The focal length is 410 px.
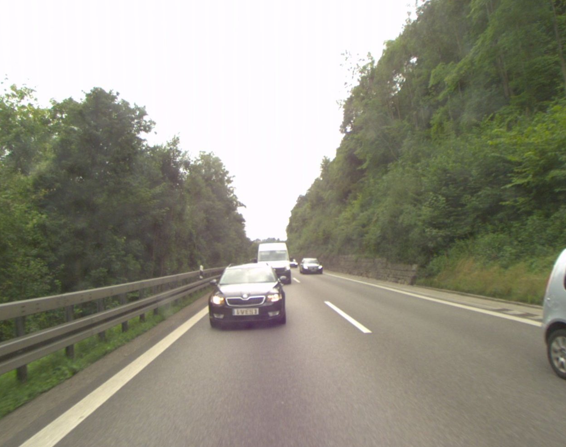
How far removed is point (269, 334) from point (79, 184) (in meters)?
14.6

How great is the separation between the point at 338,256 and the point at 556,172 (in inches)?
1089

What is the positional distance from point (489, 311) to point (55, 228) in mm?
17434

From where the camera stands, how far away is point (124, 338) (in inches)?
354

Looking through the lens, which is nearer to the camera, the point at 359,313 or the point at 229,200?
the point at 359,313

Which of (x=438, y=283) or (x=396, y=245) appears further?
(x=396, y=245)

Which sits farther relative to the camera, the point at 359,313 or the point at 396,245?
the point at 396,245

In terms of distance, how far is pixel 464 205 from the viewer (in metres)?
20.0

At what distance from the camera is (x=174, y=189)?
97.2 feet

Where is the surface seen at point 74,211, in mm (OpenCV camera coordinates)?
(-10205, -547, 19888)

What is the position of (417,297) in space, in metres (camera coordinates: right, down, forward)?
(4.82, 2.74, 15.07)

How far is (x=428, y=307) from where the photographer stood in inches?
488

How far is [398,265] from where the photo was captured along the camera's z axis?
73.8ft

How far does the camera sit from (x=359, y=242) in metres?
34.4

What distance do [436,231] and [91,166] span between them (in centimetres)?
1651

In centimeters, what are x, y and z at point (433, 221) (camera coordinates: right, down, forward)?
(687, -6, 1955)

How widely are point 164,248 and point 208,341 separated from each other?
849 inches

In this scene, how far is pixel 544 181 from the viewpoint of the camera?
15.6m

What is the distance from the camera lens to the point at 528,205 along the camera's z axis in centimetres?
1633

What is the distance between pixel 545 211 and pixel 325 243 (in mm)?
38780

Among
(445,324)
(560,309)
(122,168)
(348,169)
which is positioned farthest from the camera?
(348,169)

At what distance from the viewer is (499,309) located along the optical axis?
5994mm

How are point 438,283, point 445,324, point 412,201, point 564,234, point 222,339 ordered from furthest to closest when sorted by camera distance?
1. point 412,201
2. point 438,283
3. point 564,234
4. point 445,324
5. point 222,339
